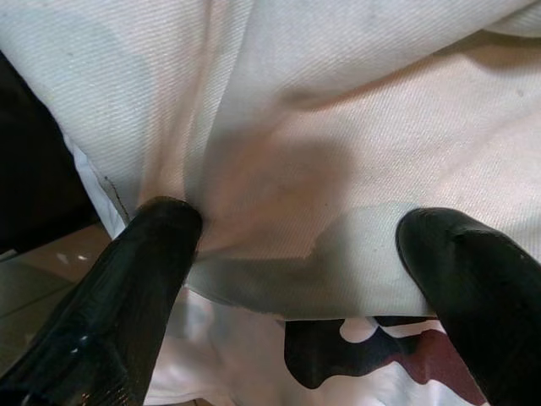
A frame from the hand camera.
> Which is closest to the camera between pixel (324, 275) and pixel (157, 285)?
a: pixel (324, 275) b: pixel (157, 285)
b
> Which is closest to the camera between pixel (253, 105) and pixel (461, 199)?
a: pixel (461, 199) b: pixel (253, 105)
b
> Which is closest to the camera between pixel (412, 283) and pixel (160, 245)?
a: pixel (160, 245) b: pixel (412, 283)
a
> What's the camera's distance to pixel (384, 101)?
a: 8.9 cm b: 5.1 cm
a
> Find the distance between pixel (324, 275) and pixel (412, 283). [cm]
2.7 cm
